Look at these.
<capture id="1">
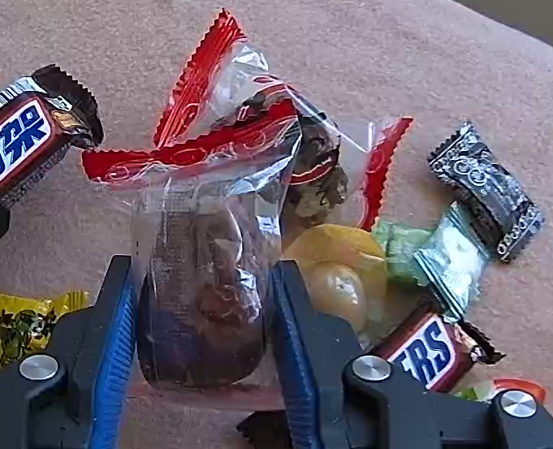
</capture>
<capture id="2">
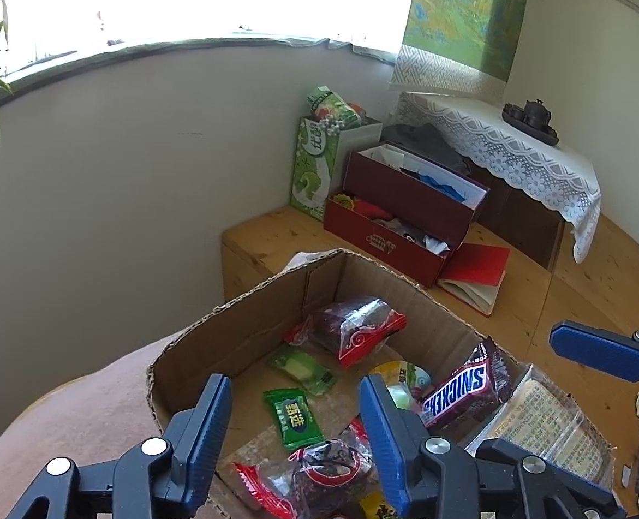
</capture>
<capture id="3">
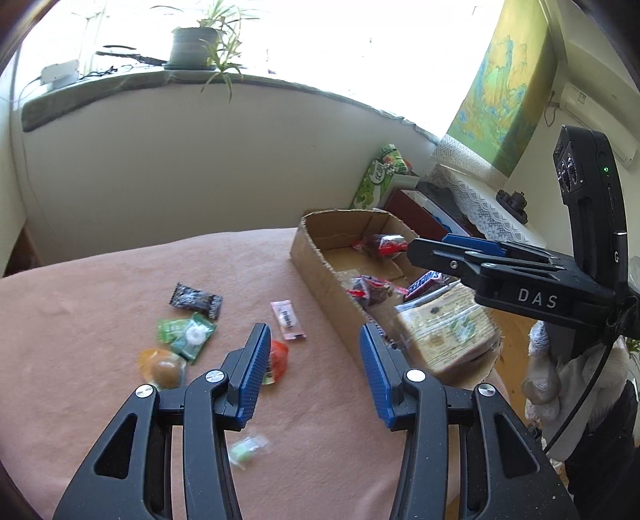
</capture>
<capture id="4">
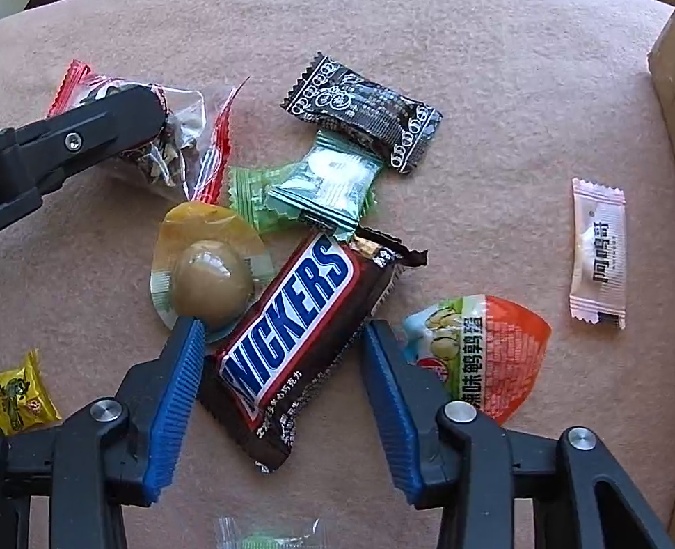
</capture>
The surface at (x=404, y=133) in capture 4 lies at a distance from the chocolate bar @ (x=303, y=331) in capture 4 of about 2.9 in.
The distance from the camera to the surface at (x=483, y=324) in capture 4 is 4.2 in.
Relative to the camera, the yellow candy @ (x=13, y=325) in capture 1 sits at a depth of 5.6 in.
